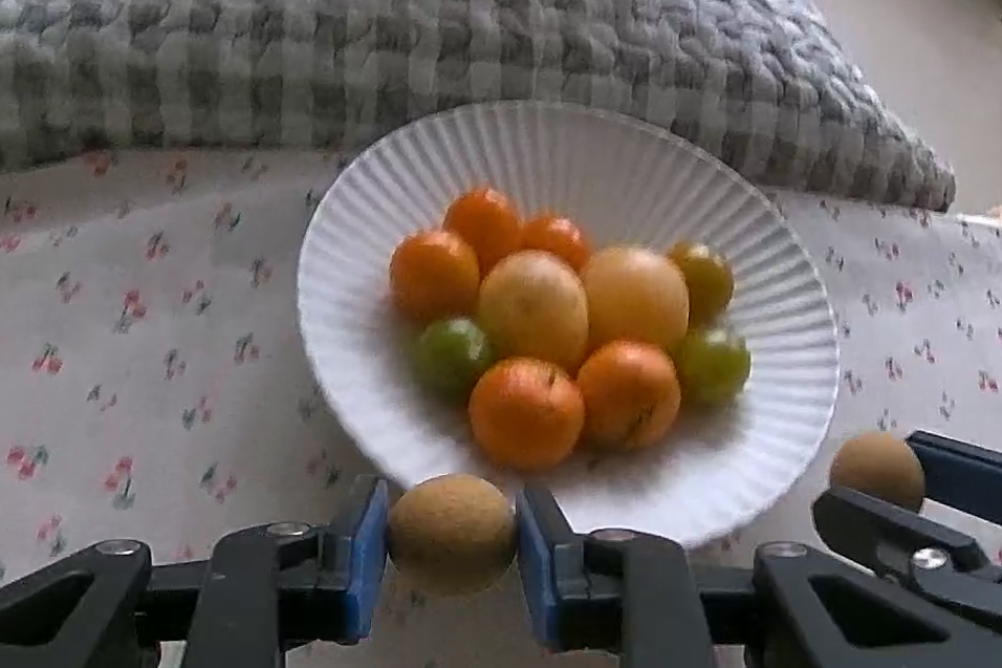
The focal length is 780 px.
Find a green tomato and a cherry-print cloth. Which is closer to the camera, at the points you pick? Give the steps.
Green tomato: pixel (452, 350), depth: about 26.5 cm
Cherry-print cloth: pixel (56, 360), depth: about 29.4 cm
Comparison: 26.5 < 29.4
Closer: green tomato
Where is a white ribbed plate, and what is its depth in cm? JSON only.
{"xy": [627, 179], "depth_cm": 34.8}
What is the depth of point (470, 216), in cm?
29.7
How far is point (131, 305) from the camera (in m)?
0.313
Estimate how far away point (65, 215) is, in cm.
33.8
